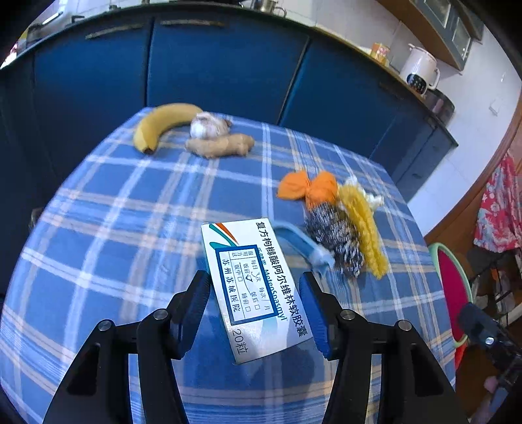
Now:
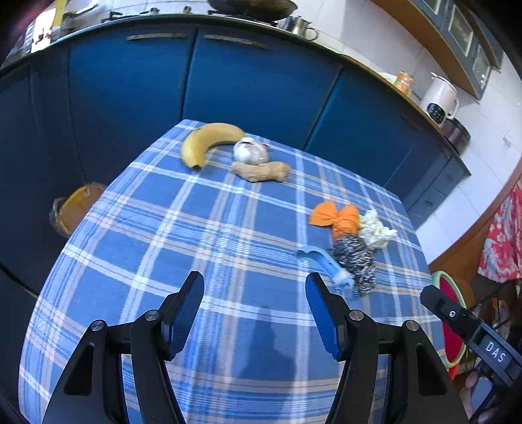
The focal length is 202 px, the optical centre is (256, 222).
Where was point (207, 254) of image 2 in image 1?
[152, 241]
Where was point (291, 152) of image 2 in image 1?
[258, 126]
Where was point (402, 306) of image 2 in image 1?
[399, 286]
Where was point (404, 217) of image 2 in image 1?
[391, 187]
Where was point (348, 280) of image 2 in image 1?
[328, 259]
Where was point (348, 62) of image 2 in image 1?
[318, 34]
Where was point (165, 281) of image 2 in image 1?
[109, 276]
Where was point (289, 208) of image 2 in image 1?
[253, 182]
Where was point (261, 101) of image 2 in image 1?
[226, 80]
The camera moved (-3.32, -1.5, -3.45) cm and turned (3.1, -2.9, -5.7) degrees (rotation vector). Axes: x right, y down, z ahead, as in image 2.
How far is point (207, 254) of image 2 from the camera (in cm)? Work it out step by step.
In image 1: (152, 241)
Lens distortion: too large to triangulate
Depth by eye: about 19.2 cm
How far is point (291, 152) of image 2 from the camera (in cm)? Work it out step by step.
In image 1: (258, 126)
Lens distortion: too large to triangulate
Depth by eye: about 37.5 cm
